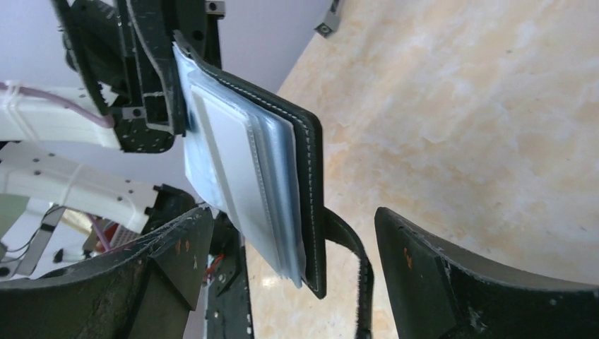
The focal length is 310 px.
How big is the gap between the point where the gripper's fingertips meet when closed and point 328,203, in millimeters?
216

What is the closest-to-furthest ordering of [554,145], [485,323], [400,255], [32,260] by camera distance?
[485,323]
[400,255]
[554,145]
[32,260]

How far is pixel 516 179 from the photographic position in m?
0.200

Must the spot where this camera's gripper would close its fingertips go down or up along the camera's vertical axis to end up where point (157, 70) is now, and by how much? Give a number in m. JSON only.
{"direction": "up", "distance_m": 0.083}

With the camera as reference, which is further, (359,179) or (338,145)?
(338,145)

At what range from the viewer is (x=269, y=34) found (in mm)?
666

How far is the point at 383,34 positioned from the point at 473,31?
0.150 m

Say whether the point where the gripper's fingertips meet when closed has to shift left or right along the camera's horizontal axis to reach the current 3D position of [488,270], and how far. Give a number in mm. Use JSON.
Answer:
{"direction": "right", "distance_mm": 51}

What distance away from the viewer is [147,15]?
206mm

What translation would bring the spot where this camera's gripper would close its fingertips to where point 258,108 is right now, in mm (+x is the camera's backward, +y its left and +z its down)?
(32, 12, -45)

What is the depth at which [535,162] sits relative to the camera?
7.64 inches

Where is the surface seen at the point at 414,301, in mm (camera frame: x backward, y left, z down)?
(-99, -38, 42)

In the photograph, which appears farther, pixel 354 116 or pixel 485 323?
pixel 354 116

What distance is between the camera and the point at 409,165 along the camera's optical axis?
28.1 centimetres

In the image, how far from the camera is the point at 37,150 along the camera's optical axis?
0.409 meters

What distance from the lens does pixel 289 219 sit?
0.130 metres

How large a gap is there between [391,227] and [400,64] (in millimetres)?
285

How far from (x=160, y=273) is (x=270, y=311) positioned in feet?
1.017

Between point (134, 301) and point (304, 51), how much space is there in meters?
0.634

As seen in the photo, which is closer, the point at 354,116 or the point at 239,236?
the point at 354,116

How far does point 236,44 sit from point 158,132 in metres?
0.394

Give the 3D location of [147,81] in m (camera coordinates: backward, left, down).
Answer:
(-0.224, 0.113, -0.066)

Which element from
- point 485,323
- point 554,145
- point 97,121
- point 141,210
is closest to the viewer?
point 485,323

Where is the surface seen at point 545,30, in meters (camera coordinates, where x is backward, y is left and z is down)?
(-0.224, -0.182, -0.104)

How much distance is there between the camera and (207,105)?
0.460 ft

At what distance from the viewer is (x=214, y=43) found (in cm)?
24.9

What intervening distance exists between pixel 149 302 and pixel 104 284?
2.3 centimetres
